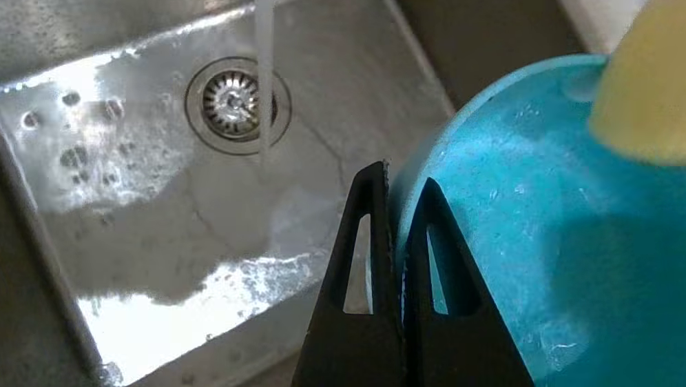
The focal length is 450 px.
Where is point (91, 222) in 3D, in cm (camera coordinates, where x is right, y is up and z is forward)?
(-25.6, -2.9, 45.7)

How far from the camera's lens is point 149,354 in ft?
1.445

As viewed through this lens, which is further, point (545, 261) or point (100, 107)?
point (100, 107)

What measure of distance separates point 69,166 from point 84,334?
16.9cm

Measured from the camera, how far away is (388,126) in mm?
531

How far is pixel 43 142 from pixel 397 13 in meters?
0.425

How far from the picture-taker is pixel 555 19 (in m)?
0.350

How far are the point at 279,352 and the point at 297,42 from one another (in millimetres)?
352

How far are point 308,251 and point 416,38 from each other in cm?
28.9

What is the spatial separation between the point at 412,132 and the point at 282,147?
153 mm

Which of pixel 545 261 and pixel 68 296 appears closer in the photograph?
pixel 545 261

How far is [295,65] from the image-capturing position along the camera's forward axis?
531mm

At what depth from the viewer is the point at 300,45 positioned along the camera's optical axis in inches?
21.12

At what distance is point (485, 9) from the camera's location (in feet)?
1.381

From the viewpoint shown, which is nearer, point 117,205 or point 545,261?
point 545,261

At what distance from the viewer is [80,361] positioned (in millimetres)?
416

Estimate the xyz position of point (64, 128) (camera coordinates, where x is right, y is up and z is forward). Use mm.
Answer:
(-290, 68, 469)

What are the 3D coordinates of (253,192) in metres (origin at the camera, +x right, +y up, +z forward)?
(-0.098, 0.002, 0.493)

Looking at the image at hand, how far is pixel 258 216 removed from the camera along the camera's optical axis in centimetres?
48.9

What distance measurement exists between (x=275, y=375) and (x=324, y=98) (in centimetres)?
30.6

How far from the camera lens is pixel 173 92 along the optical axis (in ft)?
1.640
